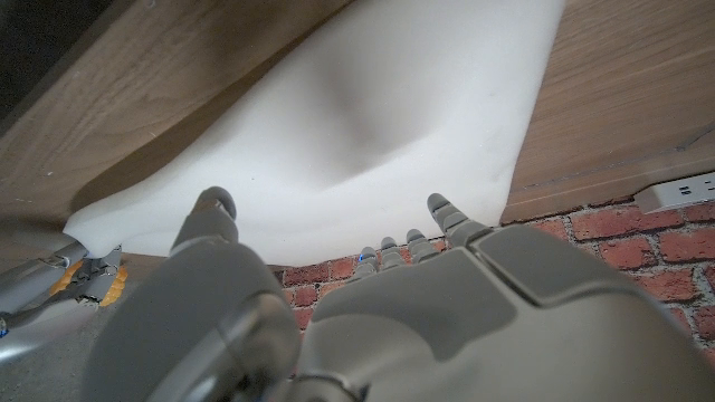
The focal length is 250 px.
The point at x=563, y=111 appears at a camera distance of 0.244m.
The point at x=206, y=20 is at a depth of 0.130m.
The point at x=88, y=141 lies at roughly 0.199m from the camera.
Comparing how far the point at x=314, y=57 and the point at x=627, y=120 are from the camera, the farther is the point at x=627, y=120.
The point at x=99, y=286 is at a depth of 0.338m.
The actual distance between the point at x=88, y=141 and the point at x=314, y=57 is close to 0.198m.
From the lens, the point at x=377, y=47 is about 0.140m away.
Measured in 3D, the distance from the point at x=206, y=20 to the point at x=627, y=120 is 0.405m.
